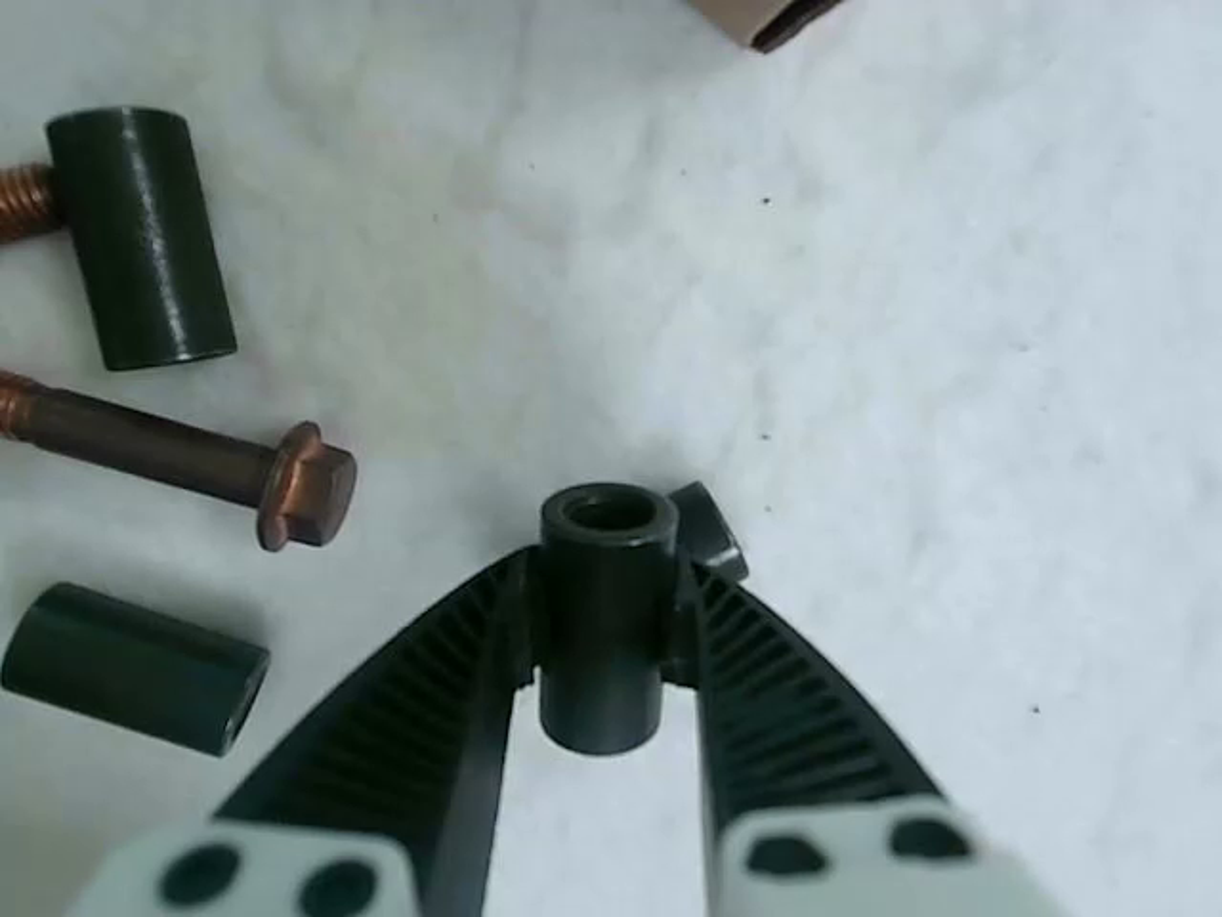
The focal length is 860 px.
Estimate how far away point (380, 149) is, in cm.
13.1
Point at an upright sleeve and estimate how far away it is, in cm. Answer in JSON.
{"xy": [604, 661], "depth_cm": 12.3}
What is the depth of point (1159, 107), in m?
0.14
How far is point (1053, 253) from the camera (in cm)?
14.6
